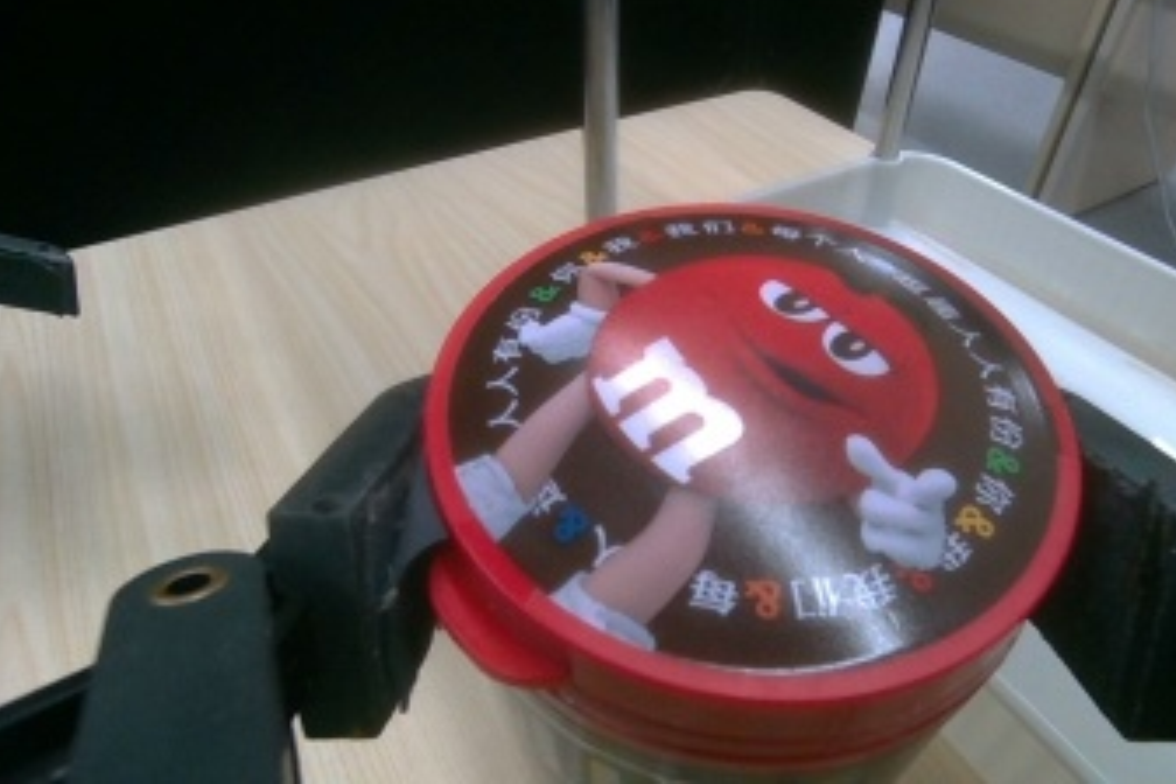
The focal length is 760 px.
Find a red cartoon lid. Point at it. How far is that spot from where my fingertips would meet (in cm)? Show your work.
Where the fingertips would meet: pixel (706, 408), depth ~ 11.2 cm
Red cartoon lid: pixel (754, 442), depth ~ 7.7 cm
Forward = object depth - fingertip depth = 7.7 - 11.2 = -3.5 cm
Right of the fingertips ~ 0.2 cm
Down from the fingertips ~ 0.1 cm
Total distance = sqrt(forward**2 + right**2 + down**2) = sqrt((-3.5)**2 + 0.2**2 + 0.1**2) = 3.5 cm
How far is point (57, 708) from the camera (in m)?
0.060
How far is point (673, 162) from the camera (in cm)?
52.4
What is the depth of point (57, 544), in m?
0.278
